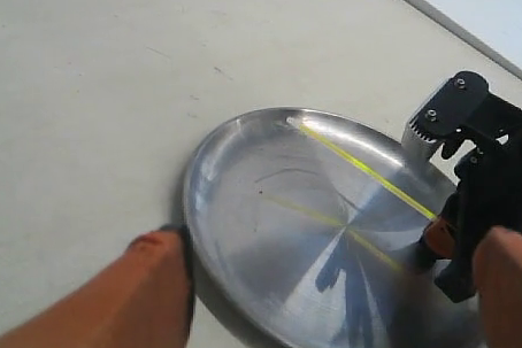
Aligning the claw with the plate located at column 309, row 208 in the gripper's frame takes 23 millimeters left and 166 millimeters down.
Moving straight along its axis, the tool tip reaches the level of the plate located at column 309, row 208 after 312 millimeters.
